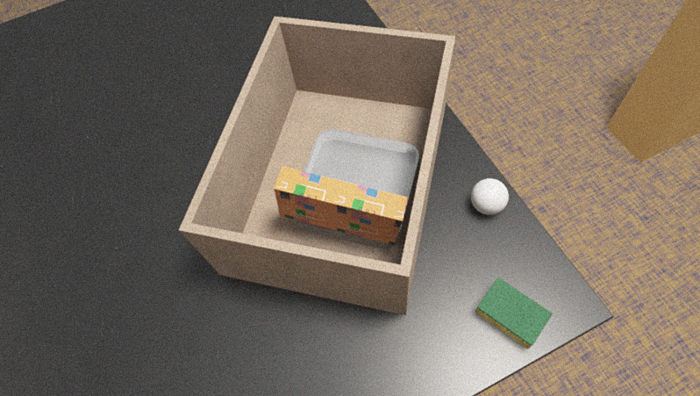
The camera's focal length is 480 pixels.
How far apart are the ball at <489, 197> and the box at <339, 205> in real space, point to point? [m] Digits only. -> 0.242
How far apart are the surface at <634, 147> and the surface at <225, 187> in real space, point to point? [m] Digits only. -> 1.670
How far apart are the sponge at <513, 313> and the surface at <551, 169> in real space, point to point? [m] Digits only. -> 1.296
